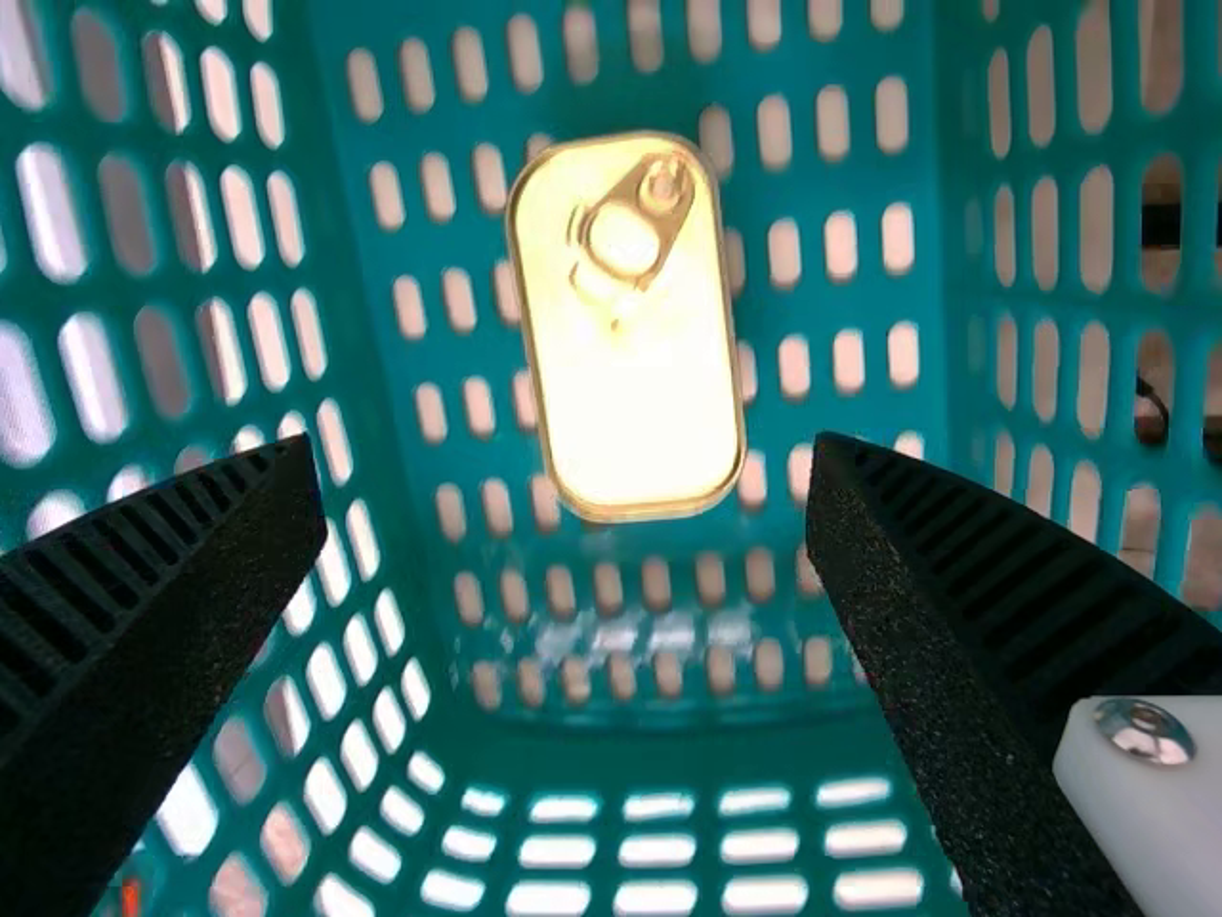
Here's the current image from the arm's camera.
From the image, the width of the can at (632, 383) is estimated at 57 mm.
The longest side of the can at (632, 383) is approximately 104 mm.
